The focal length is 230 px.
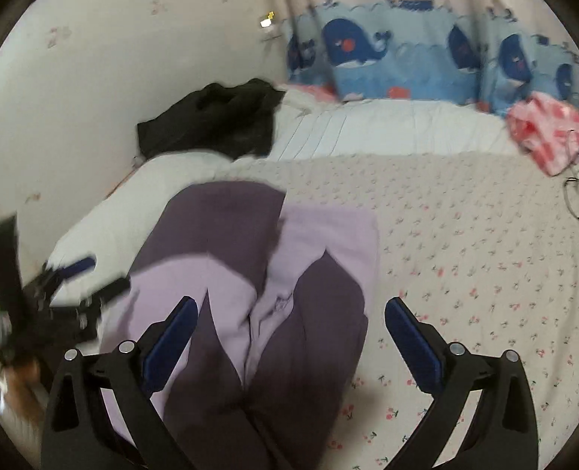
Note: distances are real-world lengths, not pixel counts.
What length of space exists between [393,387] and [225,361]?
0.646 ft

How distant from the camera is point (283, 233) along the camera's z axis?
28.4 centimetres

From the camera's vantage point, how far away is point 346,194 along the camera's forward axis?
50.4 centimetres

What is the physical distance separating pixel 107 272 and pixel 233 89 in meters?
0.716

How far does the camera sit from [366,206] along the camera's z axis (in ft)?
1.492

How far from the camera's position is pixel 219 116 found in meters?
0.645

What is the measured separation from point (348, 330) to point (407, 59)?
3.305 ft

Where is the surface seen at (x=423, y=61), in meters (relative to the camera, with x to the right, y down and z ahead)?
(0.544, -0.700, 0.615)

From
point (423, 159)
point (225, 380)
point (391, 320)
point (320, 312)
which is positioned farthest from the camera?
point (423, 159)

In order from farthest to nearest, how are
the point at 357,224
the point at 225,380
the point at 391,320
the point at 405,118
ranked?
the point at 405,118
the point at 357,224
the point at 225,380
the point at 391,320

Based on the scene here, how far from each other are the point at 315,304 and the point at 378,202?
1.051 feet

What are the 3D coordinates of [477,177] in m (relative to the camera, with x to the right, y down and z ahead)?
(0.441, -0.135, 0.399)

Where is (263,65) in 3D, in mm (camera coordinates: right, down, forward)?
(-141, -932, 1019)

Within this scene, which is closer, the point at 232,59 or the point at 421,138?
the point at 421,138

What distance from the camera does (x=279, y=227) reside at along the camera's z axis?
291 mm

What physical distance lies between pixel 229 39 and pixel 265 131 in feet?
2.678

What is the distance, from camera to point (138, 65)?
60.8cm

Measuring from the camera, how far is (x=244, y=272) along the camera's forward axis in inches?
8.49

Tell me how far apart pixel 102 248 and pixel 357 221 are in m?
0.523

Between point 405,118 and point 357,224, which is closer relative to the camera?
point 357,224

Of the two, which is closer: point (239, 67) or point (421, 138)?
point (421, 138)

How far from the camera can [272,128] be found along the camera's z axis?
763 mm

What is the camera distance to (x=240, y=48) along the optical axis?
96.7cm
